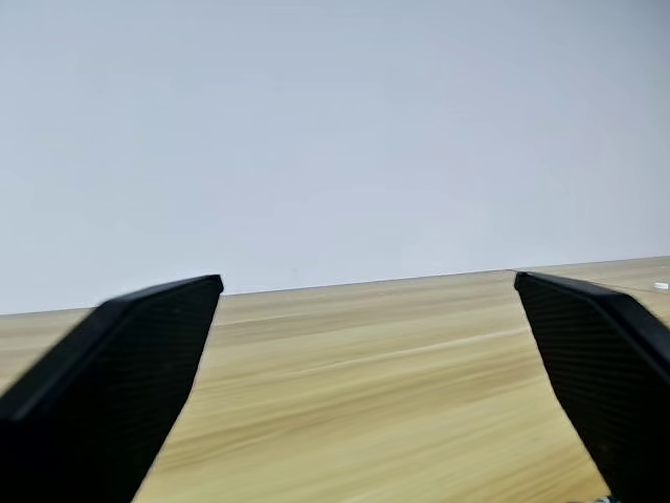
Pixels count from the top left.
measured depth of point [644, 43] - 809 mm
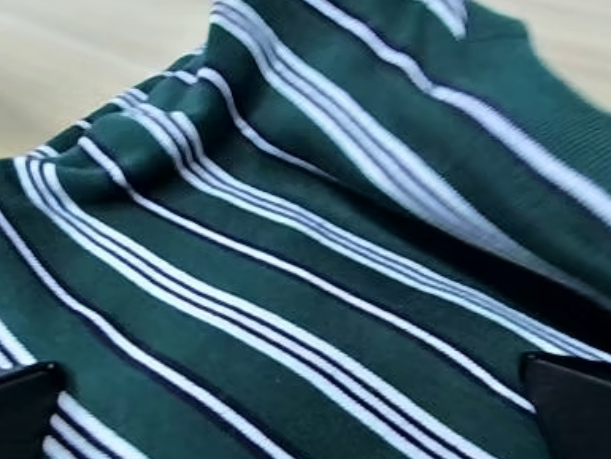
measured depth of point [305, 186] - 131 mm
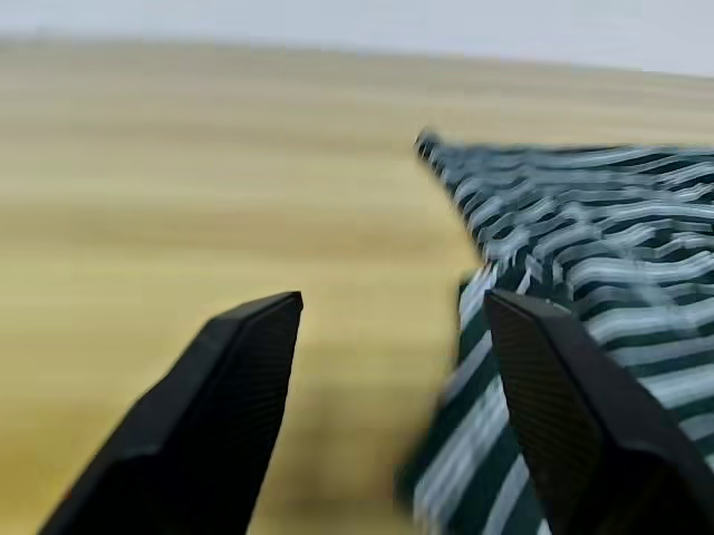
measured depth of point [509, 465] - 142 mm
